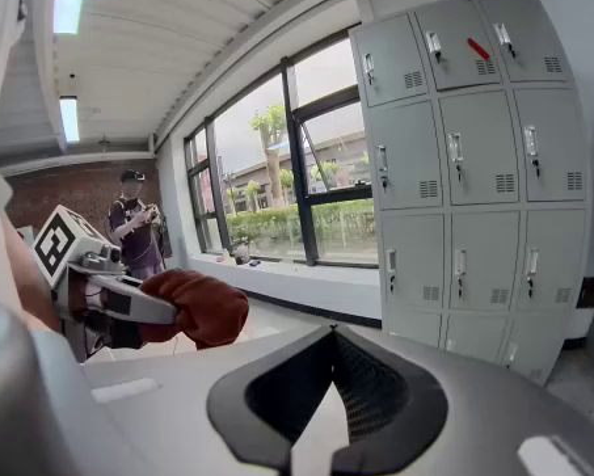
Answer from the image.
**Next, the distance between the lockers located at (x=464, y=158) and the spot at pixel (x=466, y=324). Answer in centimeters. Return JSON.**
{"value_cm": 68.0}

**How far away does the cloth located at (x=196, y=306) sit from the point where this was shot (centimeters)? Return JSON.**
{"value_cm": 19.9}

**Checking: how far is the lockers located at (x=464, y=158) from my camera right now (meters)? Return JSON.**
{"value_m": 0.510}

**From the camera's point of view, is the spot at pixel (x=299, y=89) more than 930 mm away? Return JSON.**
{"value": true}

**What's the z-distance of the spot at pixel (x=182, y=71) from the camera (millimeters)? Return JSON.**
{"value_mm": 2049}

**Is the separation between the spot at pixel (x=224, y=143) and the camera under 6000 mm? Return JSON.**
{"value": true}

